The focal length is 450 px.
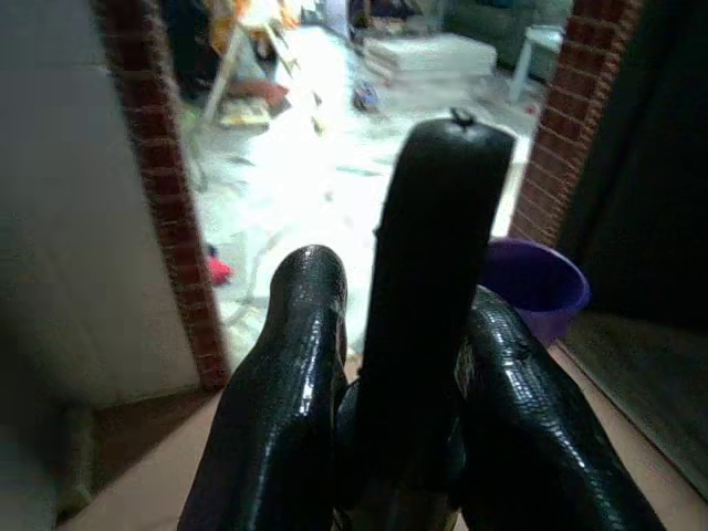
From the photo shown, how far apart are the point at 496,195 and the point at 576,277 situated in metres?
0.99

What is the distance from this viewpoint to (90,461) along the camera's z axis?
90.0cm

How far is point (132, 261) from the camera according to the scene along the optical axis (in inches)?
32.58

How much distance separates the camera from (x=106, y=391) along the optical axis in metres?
0.98

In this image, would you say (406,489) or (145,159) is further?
(145,159)

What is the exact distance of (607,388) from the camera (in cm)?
110.2

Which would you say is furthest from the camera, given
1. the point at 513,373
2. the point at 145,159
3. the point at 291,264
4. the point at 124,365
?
the point at 124,365

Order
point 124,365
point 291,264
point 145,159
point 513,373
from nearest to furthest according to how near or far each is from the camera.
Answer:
point 513,373 → point 291,264 → point 145,159 → point 124,365

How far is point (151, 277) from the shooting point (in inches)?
33.76

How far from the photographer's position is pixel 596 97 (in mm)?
956

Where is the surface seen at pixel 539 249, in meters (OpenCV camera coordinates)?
(0.419, -0.038, 1.048)

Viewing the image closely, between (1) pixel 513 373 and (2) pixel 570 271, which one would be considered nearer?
(1) pixel 513 373

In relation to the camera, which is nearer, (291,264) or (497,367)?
(497,367)

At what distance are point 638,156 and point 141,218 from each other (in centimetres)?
105.9

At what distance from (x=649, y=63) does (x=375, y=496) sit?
112.9 centimetres

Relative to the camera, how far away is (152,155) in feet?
2.32

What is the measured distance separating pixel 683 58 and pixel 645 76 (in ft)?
0.22

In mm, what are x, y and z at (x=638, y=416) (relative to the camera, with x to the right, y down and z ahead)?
(647, 348, 1042)

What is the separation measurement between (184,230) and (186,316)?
0.672 feet

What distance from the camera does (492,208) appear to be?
0.08 m

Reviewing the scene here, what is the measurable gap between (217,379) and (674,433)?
104.1 cm

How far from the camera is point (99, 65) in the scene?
2.002 feet

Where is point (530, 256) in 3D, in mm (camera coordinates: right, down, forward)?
(404, -23, 1063)
